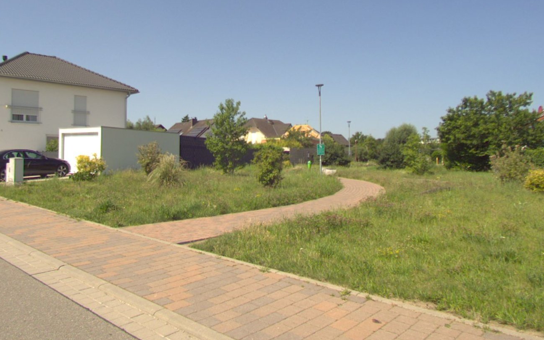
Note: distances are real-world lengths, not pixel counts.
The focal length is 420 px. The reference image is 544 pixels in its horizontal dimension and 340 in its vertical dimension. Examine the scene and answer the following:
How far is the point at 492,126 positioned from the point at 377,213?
2918 cm

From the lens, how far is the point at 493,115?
34803 mm

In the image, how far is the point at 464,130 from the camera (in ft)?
118

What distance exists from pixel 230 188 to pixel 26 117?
55.4 ft

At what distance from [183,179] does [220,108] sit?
9.00m

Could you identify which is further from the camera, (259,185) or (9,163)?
(259,185)

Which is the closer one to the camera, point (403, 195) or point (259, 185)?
point (403, 195)

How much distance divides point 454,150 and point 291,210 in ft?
107

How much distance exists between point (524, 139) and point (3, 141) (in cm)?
3756

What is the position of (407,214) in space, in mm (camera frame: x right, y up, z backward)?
(2616, -834, -8796)

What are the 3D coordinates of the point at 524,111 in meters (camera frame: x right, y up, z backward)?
(19.01, 4.45, -34.72)

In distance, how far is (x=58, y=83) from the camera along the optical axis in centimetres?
2506

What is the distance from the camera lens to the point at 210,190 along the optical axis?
1392 centimetres

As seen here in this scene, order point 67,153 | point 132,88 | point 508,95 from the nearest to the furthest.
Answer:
point 67,153 < point 132,88 < point 508,95

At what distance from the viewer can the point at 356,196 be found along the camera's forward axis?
14.9m

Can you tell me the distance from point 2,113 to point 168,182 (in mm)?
15173

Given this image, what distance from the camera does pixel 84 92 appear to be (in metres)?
26.8

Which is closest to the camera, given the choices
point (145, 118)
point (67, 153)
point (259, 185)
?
point (259, 185)

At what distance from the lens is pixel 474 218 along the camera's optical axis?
344 inches

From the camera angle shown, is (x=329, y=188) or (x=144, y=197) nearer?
(x=144, y=197)

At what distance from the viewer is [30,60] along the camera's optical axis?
27.6m

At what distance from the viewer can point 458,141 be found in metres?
36.5

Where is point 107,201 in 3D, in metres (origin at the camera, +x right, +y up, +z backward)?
(-4.26, -0.81, -10.47)
